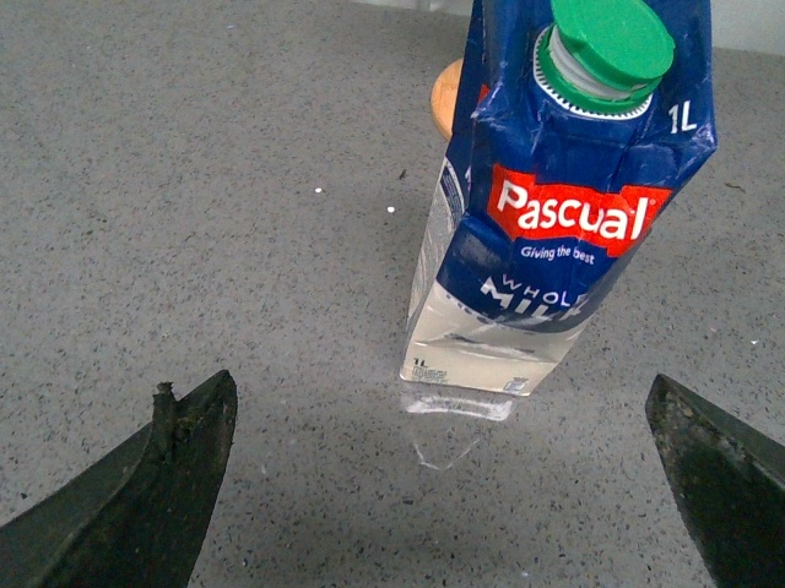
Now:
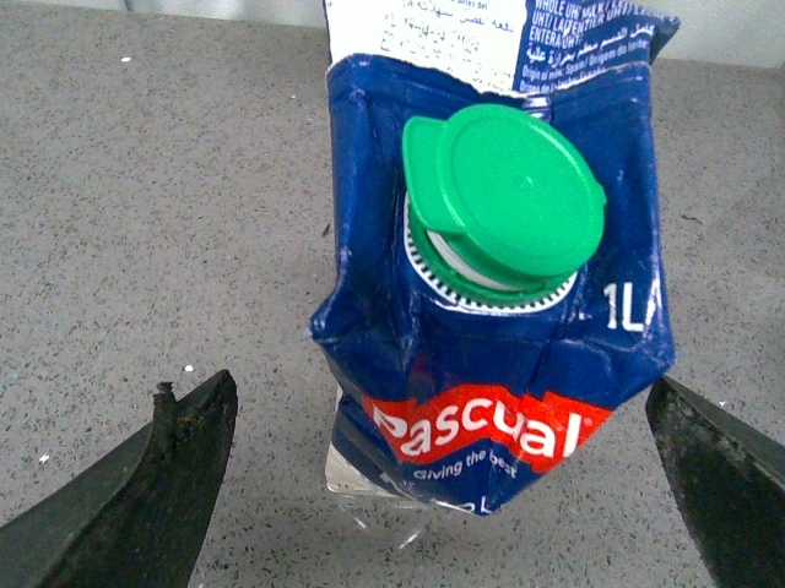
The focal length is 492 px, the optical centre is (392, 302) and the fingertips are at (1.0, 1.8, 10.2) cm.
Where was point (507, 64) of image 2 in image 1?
out of view
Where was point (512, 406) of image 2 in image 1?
[595, 204]
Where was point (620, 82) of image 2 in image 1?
out of view
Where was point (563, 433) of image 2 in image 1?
[633, 215]
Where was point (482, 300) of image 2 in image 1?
[587, 106]
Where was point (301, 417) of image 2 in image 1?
[378, 320]
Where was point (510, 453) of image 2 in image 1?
[591, 245]
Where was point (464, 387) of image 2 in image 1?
[563, 186]
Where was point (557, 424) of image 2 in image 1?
[629, 209]
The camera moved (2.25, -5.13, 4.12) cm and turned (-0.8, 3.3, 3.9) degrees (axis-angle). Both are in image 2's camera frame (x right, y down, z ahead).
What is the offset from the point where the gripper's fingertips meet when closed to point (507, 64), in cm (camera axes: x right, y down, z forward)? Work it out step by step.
Same point in image 1: out of view, so can't triangulate
Depth ≈ 8.6 cm
Right of the camera = (x − centre x) × depth ÷ focal length = (507 − 392) × 8.6 ÷ 492 = 2.0 cm
Down from the camera = (y − centre y) × depth ÷ focal length = (64 − 302) × 8.6 ÷ 492 = -4.2 cm
Offset = (right, down, depth) − fingertips = (2.0, -4.2, 8.6) − (1.0, 1.8, 10.2) = (1.0, -6.0, -1.6) cm
Between the fingers? no
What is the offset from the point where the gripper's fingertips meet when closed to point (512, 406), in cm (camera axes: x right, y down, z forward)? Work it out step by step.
Same point in image 1: (595, 204)
Lens distortion: small
Without the rotation = (595, 204) rotated by (0.8, -3.3, -3.9) degrees = (556, 187)
Parallax in y = 187 − 406 = -219 px
Pixels from centre = 187 − 302 = -115 px
Depth = (focal length × move down − pixels from centre × move ahead) ÷ parallax = (492 × (-5.13) − (-115) × 4.12) ÷ (-219) = (-2523.96 − (-473.8)) ÷ (-219) = -2050.16 ÷ (-219) = 9.4 cm
Right of the camera = (x − centre x) × depth ÷ focal length = (512 − 392) × 9.4 ÷ 492 = 2.3 cm
Down from the camera = (y − centre y) × depth ÷ focal length = (406 − 302) × 9.4 ÷ 492 = 2.0 cm
Offset = (right, down, depth) − fingertips = (2.3, 2.0, 9.4) − (1.0, 1.8, 10.2) = (1.3, 0.2, -0.8) cm
Between the fingers? yes
